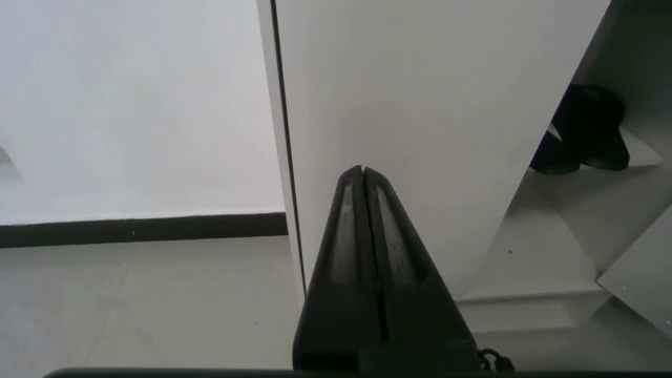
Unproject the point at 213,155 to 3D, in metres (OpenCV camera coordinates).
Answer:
(-0.214, -0.064, 0.610)

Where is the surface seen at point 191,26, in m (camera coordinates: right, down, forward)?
(-0.195, -0.224, 0.467)

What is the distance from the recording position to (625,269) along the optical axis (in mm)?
476

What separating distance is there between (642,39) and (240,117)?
573mm

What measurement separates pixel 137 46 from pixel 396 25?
417 millimetres

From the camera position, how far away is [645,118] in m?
0.452

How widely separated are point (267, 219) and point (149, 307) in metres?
0.267

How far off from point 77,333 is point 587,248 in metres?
0.877

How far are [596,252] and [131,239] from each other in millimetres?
864

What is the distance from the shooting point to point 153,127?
0.565 metres

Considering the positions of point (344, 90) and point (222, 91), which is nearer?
point (344, 90)

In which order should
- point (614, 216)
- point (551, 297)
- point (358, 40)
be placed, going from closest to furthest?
point (358, 40) < point (614, 216) < point (551, 297)

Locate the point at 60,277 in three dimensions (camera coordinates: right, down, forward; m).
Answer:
(-0.542, 0.169, 0.676)

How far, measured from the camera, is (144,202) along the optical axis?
2.208ft

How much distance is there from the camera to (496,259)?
1.824 ft

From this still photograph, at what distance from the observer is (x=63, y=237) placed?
713 mm

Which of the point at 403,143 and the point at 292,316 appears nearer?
the point at 403,143

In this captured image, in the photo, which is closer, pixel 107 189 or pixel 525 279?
pixel 525 279

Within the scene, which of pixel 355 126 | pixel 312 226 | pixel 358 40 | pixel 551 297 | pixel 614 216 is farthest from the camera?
pixel 551 297

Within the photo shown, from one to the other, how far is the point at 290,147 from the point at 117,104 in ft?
1.332

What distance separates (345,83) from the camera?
9.83 inches

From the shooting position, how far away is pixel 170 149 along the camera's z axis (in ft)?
1.957

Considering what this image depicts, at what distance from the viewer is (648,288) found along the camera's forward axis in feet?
1.505
